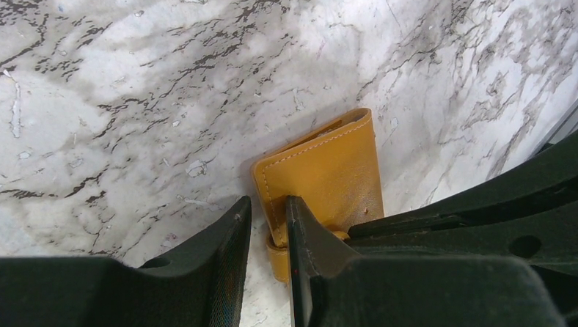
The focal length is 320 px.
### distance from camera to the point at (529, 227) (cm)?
The point at (529, 227) lies at roughly 10.9 cm from the camera.

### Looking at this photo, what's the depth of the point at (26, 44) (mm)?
In this image, the depth of the point at (26, 44) is roughly 93 mm.

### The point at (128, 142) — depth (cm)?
The z-distance from the camera to the point at (128, 142) is 11.6 cm.

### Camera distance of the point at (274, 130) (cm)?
In camera coordinates, the point at (274, 130) has a depth of 15.2 cm.

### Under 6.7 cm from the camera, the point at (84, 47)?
Nope

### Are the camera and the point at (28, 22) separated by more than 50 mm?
Yep

